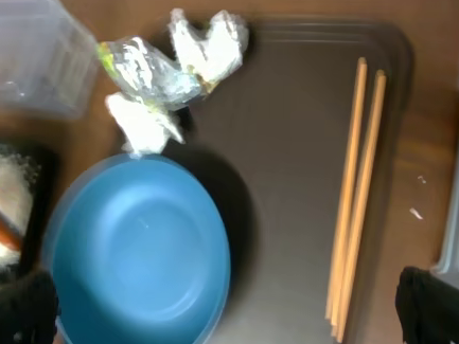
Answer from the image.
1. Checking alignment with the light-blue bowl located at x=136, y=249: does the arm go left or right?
left
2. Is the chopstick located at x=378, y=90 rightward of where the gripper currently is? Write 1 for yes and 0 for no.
1
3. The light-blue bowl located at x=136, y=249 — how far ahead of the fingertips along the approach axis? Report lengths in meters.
0.232 meters
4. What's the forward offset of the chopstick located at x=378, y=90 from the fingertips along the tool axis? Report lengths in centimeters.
25.2 centimeters
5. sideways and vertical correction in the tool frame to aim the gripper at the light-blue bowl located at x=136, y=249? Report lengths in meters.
0.092 meters to the left / 0.158 meters down
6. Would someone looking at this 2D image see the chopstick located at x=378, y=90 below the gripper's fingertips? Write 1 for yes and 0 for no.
0
